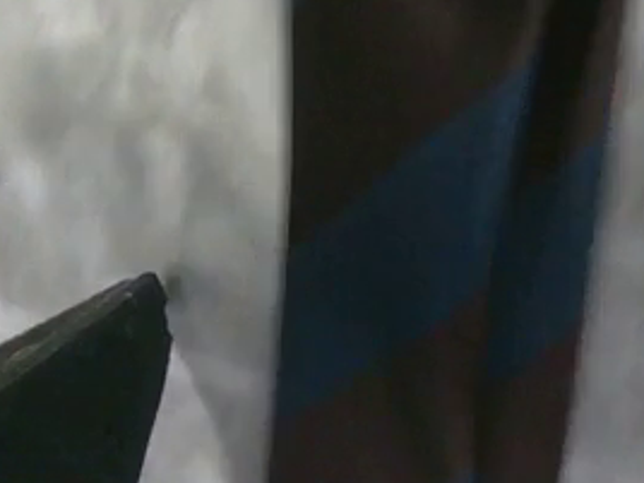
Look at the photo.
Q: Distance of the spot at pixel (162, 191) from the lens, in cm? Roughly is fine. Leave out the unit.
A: 15
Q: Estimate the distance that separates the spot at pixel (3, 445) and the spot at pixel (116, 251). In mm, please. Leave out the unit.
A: 56
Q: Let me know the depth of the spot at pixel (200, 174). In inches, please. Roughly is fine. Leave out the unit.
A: 6
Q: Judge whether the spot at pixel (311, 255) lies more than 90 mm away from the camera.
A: yes
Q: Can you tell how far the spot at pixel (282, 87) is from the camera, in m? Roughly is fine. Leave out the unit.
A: 0.14
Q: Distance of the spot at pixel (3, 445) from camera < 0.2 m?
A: yes
